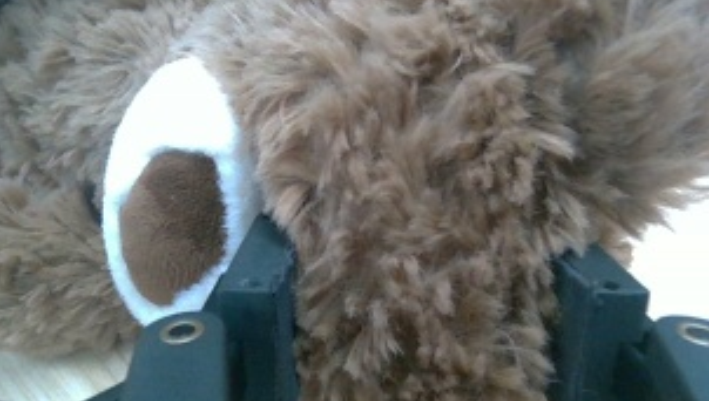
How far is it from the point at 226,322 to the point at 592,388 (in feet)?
0.170

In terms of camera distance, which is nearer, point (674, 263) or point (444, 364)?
point (444, 364)

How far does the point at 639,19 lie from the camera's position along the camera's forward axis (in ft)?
0.239

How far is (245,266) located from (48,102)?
0.130 meters

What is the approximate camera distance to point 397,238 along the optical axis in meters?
0.076

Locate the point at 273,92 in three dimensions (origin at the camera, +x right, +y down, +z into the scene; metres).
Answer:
(-0.013, -0.017, 0.084)

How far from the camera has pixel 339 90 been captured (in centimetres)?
8.0

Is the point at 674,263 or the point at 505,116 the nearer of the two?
the point at 505,116

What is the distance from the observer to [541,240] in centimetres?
7.6

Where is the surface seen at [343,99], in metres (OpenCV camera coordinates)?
(-0.002, -0.015, 0.079)

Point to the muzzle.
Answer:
(167, 209)

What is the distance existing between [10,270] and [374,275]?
0.133m

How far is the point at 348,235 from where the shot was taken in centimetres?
7.7

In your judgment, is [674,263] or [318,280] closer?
[318,280]

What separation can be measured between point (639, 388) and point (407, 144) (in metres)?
0.046

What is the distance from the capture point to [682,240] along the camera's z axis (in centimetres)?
18.0

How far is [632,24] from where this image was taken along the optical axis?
0.073m

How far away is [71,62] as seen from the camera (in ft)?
0.531
